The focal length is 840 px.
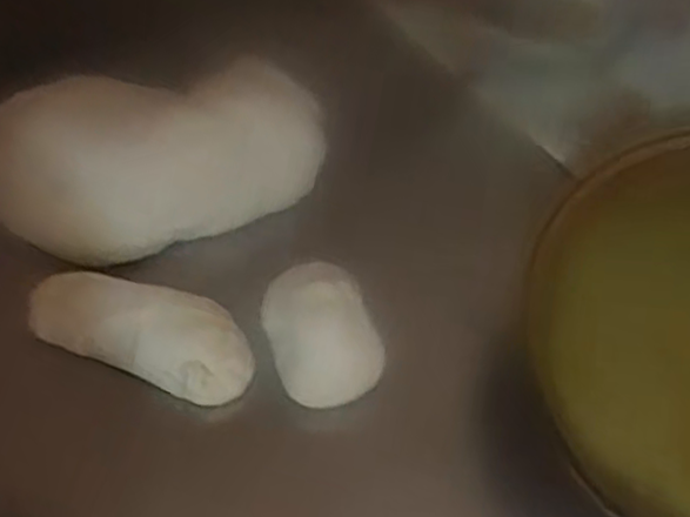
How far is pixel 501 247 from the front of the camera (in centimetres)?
56.2

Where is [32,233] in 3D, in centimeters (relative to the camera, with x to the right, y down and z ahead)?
(-19.9, -1.6, 52.7)

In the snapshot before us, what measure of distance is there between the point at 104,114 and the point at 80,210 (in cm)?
6.1

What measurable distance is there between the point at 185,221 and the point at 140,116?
0.070m

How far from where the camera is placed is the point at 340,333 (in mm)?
440

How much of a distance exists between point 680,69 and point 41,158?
43.1 cm

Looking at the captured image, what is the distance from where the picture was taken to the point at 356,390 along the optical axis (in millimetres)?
460

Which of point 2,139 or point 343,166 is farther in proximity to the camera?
point 343,166

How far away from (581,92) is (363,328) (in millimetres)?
287

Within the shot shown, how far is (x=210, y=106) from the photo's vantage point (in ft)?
1.705

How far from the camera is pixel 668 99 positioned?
615 millimetres

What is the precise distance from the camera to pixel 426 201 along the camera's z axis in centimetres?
61.1

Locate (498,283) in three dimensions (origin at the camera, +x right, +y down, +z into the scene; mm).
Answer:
(100, 16, 553)

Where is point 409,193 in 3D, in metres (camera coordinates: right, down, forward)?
(0.047, -0.048, 0.619)

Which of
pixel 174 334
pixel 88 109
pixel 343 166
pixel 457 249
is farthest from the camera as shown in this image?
pixel 343 166

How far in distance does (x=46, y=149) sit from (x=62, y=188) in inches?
0.98

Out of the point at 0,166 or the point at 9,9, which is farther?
the point at 9,9

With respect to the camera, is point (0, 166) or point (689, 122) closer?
point (0, 166)

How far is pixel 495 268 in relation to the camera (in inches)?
21.95

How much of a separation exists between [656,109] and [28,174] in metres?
0.435

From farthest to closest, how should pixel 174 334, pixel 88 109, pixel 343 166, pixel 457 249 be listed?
pixel 343 166
pixel 457 249
pixel 88 109
pixel 174 334

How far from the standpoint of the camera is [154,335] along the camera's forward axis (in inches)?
18.16

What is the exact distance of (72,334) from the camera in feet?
1.587
